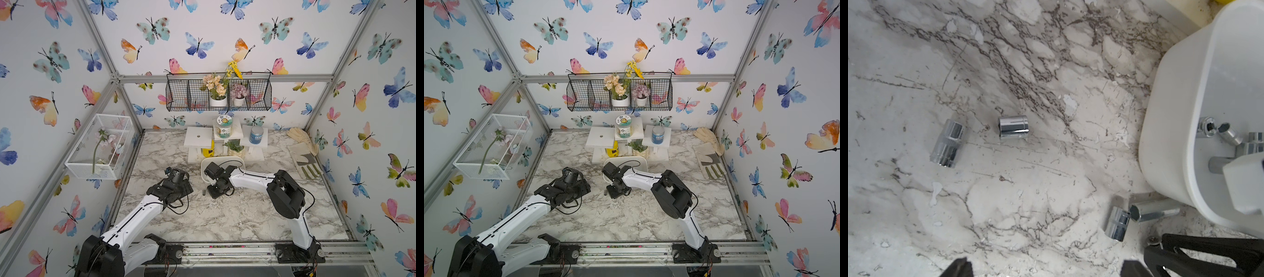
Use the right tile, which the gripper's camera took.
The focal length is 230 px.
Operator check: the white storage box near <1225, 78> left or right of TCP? Right.
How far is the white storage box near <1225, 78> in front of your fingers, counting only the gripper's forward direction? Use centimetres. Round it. Around 19 cm.
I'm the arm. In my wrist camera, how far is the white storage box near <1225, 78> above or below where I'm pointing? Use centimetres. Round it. Up by 4 cm.
